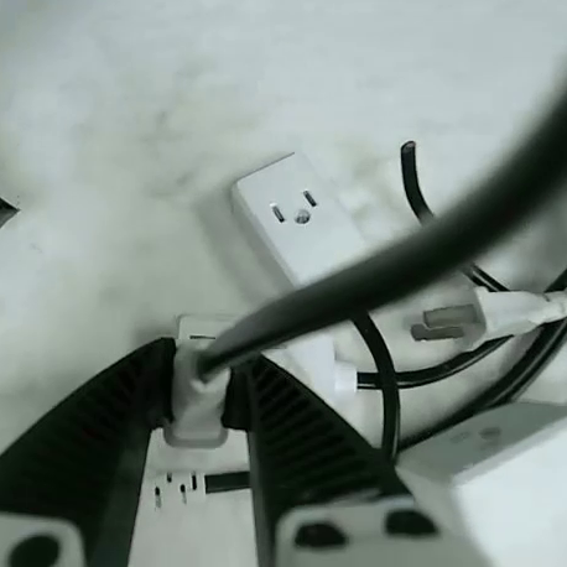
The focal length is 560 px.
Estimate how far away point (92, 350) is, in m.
0.183
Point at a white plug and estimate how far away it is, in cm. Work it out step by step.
Pixel: (492, 316)
Opposite edges: (494, 292), (508, 336)
Apparent size = √((508 − 494)² + (336 − 292)²) = 46 px
Physical size ≈ 1.4 cm
Depth = focal length × physical size ÷ apparent size = 560 × 1.4 ÷ 46 = 17.0 cm
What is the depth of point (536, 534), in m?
0.140
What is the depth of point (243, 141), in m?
0.215
